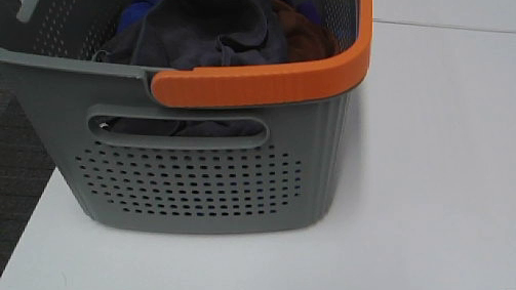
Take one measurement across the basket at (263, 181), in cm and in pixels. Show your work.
Real size ≈ 21.6 cm
Edges: (22, 104), (347, 104)
Apparent size = 347 − 22 = 325 px
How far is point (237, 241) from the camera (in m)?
0.458
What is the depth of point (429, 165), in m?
0.534
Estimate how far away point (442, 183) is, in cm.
51.9
